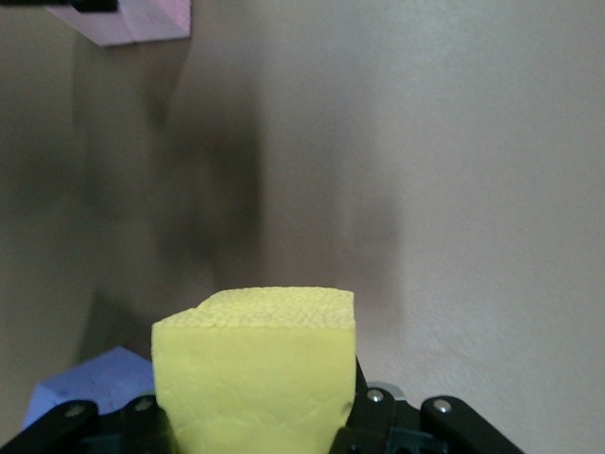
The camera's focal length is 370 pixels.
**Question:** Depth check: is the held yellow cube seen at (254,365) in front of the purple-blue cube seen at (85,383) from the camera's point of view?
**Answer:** yes

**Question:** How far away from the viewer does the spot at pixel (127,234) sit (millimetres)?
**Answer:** 218 mm

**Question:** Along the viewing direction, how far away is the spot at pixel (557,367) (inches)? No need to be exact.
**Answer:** 7 in

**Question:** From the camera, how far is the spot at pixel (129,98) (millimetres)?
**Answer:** 221 mm

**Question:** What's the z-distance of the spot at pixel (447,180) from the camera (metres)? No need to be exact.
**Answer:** 0.19 m

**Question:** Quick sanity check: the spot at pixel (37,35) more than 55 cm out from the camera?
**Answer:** no

